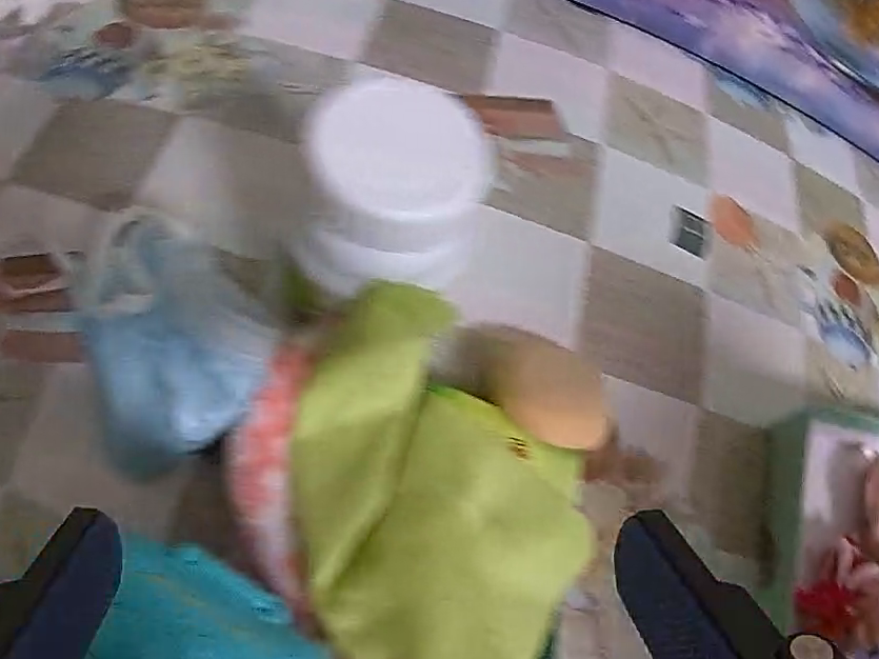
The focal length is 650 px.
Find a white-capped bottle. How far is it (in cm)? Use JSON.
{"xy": [392, 188], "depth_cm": 16.0}
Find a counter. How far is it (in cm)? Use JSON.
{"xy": [639, 268], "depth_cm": 28.0}
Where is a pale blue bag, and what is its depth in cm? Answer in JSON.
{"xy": [166, 374], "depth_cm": 20.7}
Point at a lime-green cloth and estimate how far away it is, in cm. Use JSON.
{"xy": [428, 542], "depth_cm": 18.0}
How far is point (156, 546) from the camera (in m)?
0.14
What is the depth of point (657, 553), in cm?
9.3
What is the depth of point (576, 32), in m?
0.34
